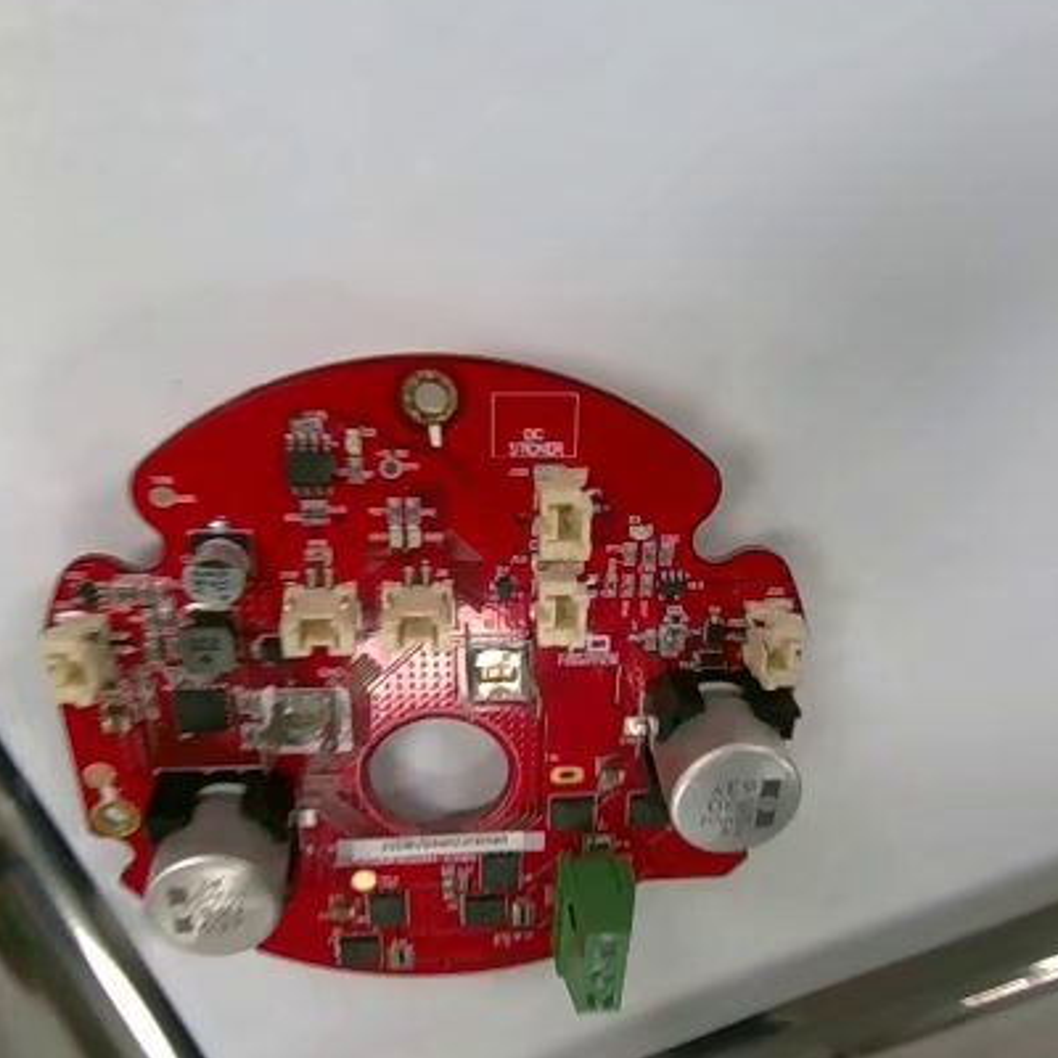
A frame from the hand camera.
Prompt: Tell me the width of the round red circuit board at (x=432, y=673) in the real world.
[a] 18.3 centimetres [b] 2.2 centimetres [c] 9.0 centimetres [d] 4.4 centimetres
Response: c

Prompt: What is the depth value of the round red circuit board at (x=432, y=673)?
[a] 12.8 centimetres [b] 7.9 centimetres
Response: a

